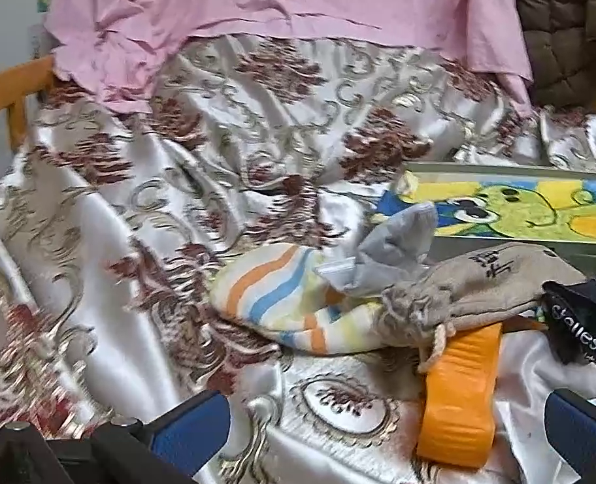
<question>How far is point (415, 16) beyond point (510, 379) as seen from the camera?</question>
<answer>By about 84.0 centimeters.</answer>
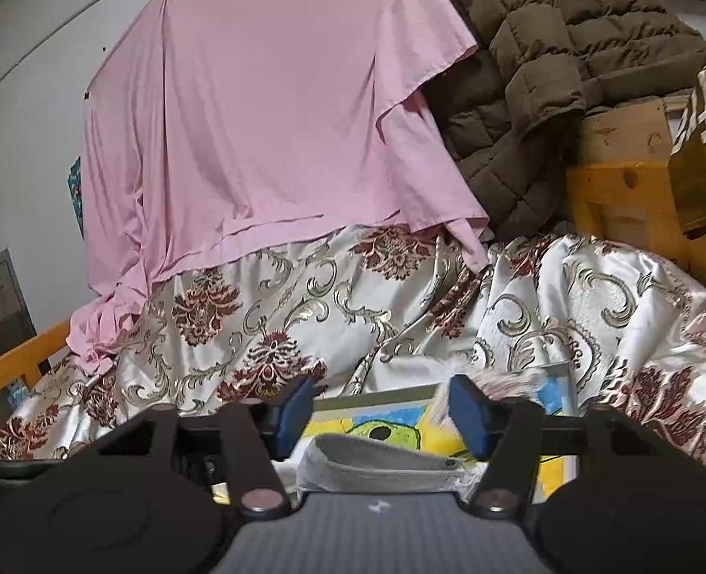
<question>How far is point (83, 303) beyond point (532, 366) as seen from the camera?</question>
<answer>By about 84.7 centimeters.</answer>
